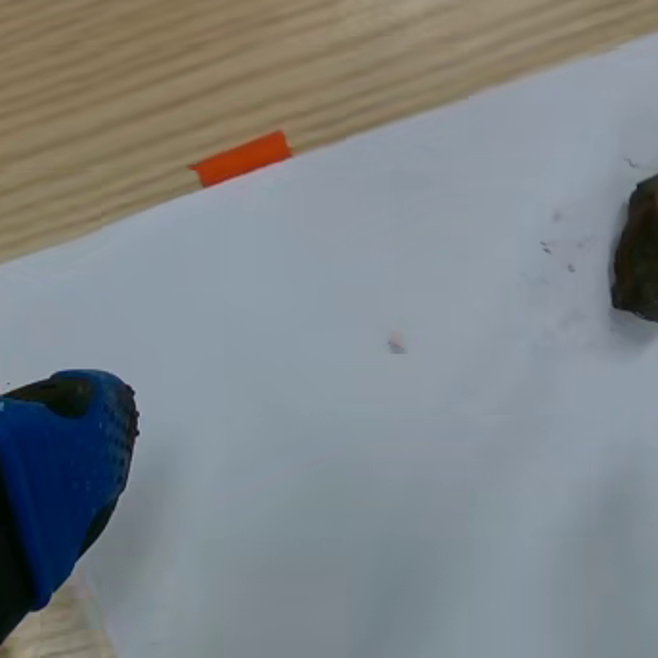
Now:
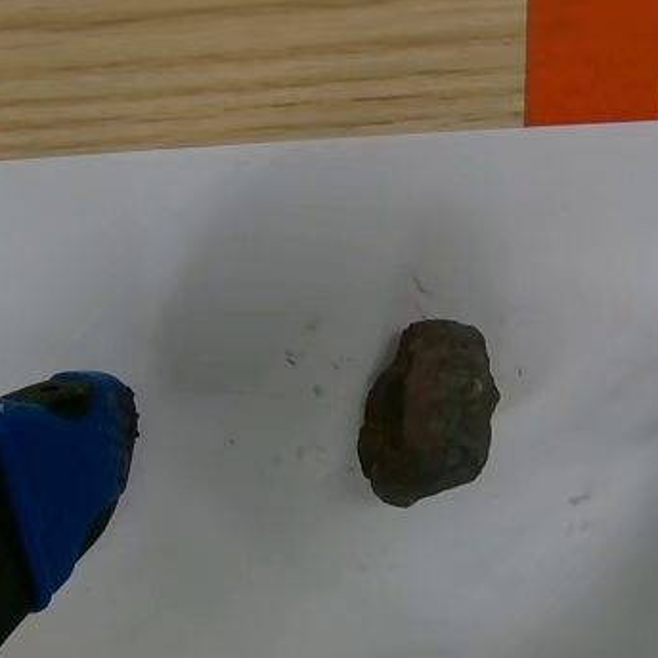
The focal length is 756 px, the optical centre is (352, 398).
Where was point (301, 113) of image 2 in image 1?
[518, 61]
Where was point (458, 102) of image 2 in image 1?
[626, 22]
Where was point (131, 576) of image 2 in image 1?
[449, 474]
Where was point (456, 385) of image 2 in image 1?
out of view
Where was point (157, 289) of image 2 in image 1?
[437, 218]
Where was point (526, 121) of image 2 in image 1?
out of view
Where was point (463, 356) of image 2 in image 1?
out of view
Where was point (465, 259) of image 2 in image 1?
out of view
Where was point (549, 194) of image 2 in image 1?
out of view
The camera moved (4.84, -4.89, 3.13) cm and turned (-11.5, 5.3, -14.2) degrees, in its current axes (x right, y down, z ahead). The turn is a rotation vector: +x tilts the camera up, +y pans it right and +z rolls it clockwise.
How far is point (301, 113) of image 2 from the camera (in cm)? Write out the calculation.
Same point in image 1: (518, 61)
Lens distortion: small
Without the rotation = (518, 61) rotated by (11.5, -5.3, 14.2) degrees = (565, -80)
Disparity in x = 565 - 301 = 264 px
Pixels from centre = 565 - 352 = 213 px
Depth = (focal length * move right - pixels from centre * move ahead) / disparity = (756 * 4.84 - 213 * 3.13) / 264 = (3659.04 - 666.69) / 264 = 2992.35 / 264 = 11.3 cm
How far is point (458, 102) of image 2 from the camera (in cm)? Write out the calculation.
Same point in image 1: (626, 22)
Lens distortion: small
Without the rotation = (626, 22) rotated by (11.5, -5.3, 14.2) degrees = (686, -89)
Disparity in x = 686 - 458 = 228 px
Pixels from centre = 686 - 352 = 334 px
Depth = (focal length * move right - pixels from centre * move ahead) / disparity = (756 * 4.84 - 334 * 3.13) / 228 = (3659.04 - 1045.42) / 228 = 2613.62 / 228 = 11.5 cm
